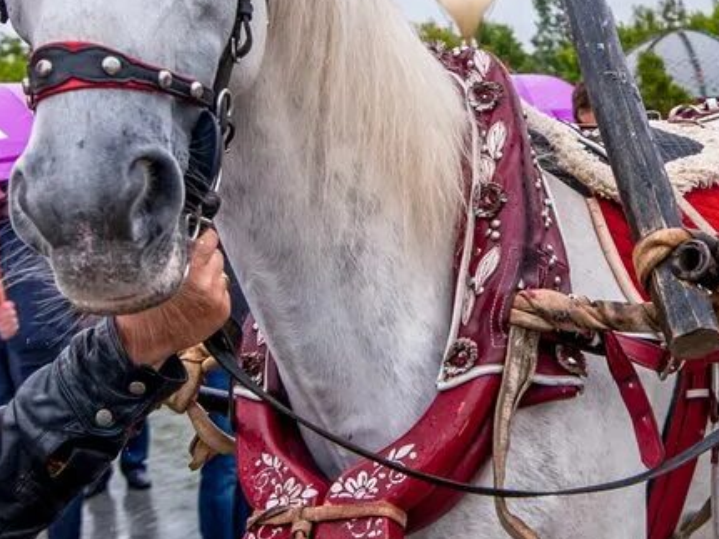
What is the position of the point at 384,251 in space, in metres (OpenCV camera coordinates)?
(0.04, -0.03, 1.91)

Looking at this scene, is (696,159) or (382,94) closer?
(382,94)

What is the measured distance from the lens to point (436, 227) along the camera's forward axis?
6.52 ft

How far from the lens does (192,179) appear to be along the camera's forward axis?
1.44m

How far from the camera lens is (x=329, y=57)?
1.82 m

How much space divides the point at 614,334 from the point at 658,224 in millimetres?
271

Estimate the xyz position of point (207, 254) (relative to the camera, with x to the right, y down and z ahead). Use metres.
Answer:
(-0.17, -0.02, 1.42)

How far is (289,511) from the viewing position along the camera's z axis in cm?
191

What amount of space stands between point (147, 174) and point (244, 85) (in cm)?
41

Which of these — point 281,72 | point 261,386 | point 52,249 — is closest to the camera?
point 52,249

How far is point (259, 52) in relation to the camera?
5.35 ft

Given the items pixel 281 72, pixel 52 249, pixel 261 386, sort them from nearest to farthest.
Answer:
pixel 52 249
pixel 281 72
pixel 261 386

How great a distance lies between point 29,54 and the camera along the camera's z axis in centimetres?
139

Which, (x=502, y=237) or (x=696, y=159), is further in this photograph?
(x=696, y=159)

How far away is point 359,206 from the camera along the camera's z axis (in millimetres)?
1888

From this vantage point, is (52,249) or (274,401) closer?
(52,249)

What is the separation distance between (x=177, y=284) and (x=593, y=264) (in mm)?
1055

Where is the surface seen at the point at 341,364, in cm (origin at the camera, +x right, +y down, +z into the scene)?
(-3, 15, 194)

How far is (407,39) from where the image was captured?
6.70 ft

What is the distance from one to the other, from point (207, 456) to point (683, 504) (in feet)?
3.03

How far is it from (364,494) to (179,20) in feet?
2.59

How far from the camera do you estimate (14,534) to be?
137 cm

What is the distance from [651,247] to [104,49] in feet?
2.60
